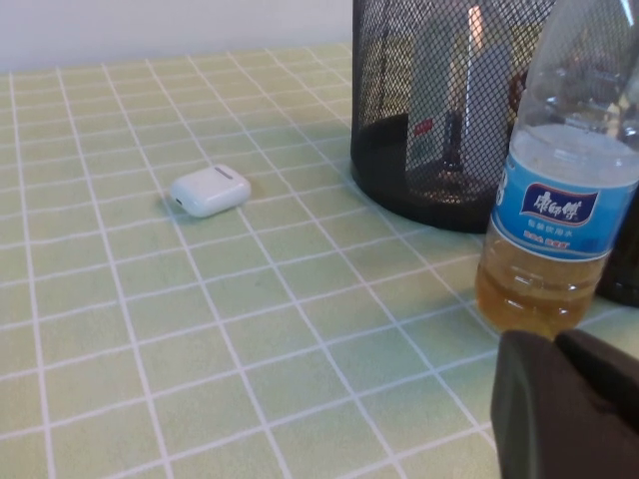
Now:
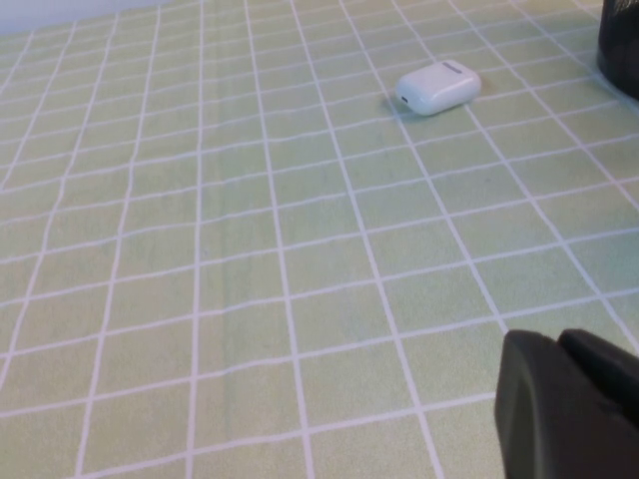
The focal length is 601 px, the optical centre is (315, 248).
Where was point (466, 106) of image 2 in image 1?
[238, 208]
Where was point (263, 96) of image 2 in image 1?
[27, 191]
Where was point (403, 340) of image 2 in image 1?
[173, 463]
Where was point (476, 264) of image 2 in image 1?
[246, 372]
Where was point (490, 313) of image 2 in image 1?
[259, 423]
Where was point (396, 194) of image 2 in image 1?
[170, 300]
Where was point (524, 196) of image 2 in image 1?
[290, 299]
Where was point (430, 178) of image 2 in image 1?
[204, 282]
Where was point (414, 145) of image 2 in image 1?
[189, 248]
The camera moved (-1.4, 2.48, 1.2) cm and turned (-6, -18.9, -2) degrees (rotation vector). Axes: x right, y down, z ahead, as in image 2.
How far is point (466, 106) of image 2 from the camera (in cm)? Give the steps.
Match in image 1: (238, 208)
Lens distortion: small
Without the rotation = (238, 208) rotated by (6, 18.9, 2) degrees = (441, 143)
Parallax in y = 143 − 106 = 37 px
Pixels from centre = 143 − 248 = -105 px
Depth = (focal length × move down − pixels from centre × move ahead) ÷ parallax = (601 × 2.48 − (-105) × 1.2) ÷ 37 = (1490.48 − (-126)) ÷ 37 = 1616.48 ÷ 37 = 43.7 cm
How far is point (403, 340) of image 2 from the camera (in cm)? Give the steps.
Match in image 1: (173, 463)
Lens distortion: small
Without the rotation = (173, 463) rotated by (6, 18.9, 2) degrees = (369, 388)
Parallax in y = 388 − 340 = 48 px
Pixels from centre = 388 − 248 = 140 px
Depth = (focal length × move down − pixels from centre × move ahead) ÷ parallax = (601 × 2.48 − 140 × 1.2) ÷ 48 = (1490.48 − 168) ÷ 48 = 1322.48 ÷ 48 = 27.6 cm
